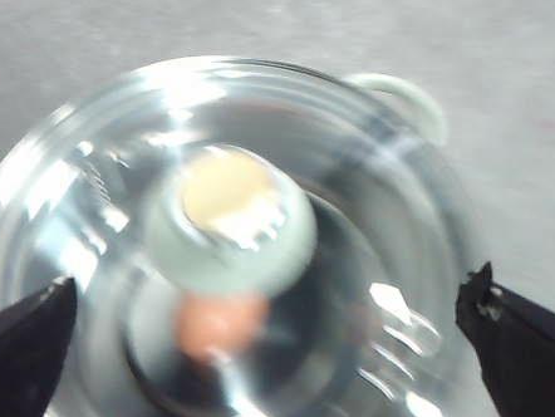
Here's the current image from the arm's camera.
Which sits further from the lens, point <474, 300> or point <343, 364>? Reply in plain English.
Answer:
Point <343, 364>.
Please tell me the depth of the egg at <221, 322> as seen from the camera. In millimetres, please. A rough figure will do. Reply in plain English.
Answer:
Estimated at 333mm.
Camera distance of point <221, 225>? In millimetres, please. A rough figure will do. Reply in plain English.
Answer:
The depth is 219mm.
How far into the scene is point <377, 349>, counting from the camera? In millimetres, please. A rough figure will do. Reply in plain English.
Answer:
302mm.
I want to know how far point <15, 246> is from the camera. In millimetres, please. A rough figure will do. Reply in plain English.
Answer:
272mm.
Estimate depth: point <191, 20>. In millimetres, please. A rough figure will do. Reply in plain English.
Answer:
It's 523mm away.
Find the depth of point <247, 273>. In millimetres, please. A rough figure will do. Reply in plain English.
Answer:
Roughly 239mm.
